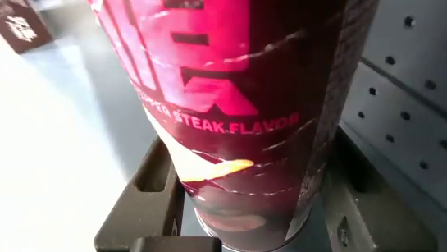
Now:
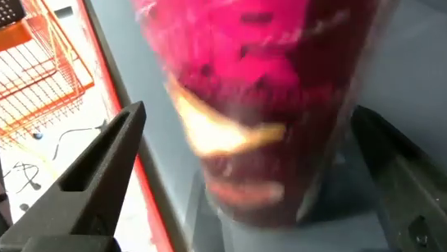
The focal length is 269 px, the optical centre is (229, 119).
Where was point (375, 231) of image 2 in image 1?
out of view
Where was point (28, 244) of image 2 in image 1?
on the gripper
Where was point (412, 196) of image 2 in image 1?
on the gripper
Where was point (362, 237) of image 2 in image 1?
out of view
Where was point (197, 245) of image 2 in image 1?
out of view
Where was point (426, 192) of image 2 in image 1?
on the gripper
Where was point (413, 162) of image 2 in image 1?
on the gripper
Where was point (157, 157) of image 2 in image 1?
out of view
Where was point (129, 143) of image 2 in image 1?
on the gripper
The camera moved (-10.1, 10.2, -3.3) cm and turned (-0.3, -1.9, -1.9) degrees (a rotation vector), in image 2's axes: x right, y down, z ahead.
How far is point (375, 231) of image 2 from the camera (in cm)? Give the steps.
Match in image 1: out of view, so can't triangulate
Estimated depth ≈ 15.3 cm
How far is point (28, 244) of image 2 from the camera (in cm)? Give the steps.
Match in image 1: it moves with the camera, so can't triangulate
Estimated depth ≈ 5.8 cm
